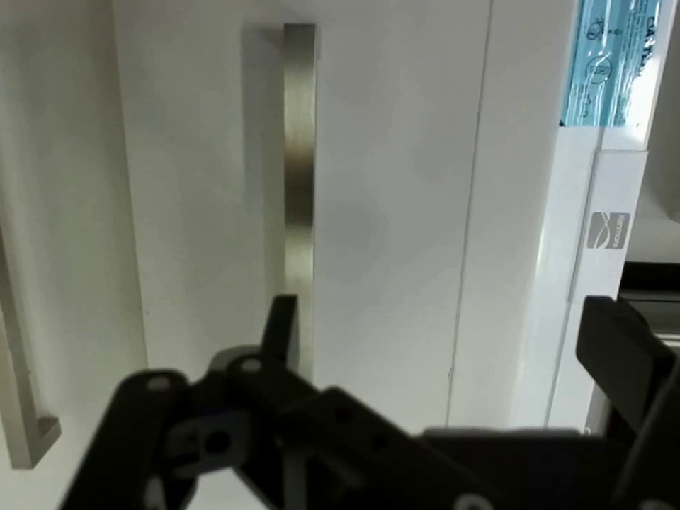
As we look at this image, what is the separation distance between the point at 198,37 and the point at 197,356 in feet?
0.518

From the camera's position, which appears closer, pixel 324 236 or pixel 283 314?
pixel 283 314

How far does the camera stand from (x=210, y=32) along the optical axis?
0.719 feet

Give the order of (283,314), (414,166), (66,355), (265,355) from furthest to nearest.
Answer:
1. (66,355)
2. (414,166)
3. (283,314)
4. (265,355)

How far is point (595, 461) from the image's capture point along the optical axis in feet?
0.293

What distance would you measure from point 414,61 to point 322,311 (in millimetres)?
129

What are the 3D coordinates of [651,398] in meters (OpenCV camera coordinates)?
(0.074, 0.034, 0.124)

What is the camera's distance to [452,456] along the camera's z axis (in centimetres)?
9.0

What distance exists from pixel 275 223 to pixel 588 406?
0.382m

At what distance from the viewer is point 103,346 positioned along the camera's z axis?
30.7cm

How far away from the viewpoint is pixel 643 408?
0.423 ft

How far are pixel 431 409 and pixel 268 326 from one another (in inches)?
7.15

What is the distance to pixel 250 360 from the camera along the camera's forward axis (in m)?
0.115

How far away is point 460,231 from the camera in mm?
255

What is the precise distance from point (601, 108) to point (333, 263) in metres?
0.262

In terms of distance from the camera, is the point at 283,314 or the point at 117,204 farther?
the point at 117,204

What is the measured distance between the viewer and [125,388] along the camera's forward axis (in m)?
0.106

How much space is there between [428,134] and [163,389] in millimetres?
179

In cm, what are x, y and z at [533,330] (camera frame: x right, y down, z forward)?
(17.0, 6.6, 45.7)

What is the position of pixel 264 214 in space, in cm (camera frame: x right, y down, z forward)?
(-3.6, -1.9, 24.7)

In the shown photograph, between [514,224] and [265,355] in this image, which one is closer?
[265,355]

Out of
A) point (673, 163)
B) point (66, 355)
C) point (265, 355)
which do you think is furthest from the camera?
point (673, 163)

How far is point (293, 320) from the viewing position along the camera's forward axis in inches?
5.47
